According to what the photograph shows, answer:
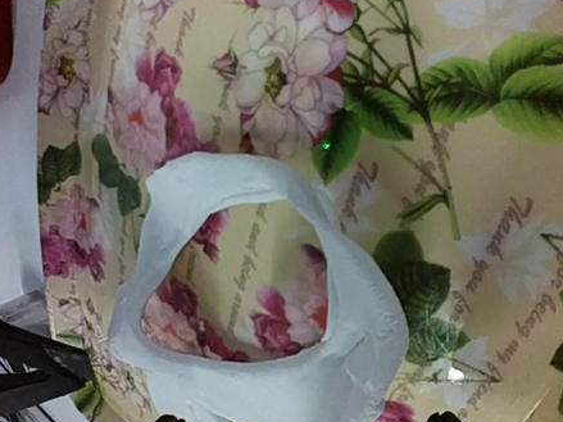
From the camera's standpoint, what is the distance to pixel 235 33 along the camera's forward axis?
0.113 metres

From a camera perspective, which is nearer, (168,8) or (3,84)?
(168,8)

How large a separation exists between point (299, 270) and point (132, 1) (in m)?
0.104

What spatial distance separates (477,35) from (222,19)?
0.224 ft

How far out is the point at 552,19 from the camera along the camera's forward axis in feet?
0.230

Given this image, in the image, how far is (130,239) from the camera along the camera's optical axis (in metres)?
0.165

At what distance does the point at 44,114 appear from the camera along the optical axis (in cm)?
16.4

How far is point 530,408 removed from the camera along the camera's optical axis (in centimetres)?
9.3

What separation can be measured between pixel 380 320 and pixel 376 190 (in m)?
0.031

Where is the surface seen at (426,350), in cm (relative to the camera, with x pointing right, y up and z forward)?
(3.7, -3.6, 10.5)

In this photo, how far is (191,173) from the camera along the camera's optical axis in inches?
4.75

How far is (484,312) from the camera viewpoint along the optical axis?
0.094 meters

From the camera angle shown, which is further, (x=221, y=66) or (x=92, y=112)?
(x=92, y=112)

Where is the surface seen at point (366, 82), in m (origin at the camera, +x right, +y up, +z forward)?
(0.019, 0.029, 0.096)

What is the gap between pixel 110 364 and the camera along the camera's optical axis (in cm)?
21.4

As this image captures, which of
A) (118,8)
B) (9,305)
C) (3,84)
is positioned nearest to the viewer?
(118,8)

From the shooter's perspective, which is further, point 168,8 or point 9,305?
point 9,305

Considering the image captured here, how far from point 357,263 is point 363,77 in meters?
0.042

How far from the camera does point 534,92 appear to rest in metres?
0.076

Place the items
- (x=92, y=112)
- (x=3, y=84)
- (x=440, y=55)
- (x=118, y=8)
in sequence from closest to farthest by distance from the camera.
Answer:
1. (x=440, y=55)
2. (x=118, y=8)
3. (x=92, y=112)
4. (x=3, y=84)

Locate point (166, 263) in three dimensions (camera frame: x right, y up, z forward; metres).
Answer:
(-0.039, -0.017, 0.144)

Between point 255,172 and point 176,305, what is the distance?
0.245 ft

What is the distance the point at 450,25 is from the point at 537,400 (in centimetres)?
9.3
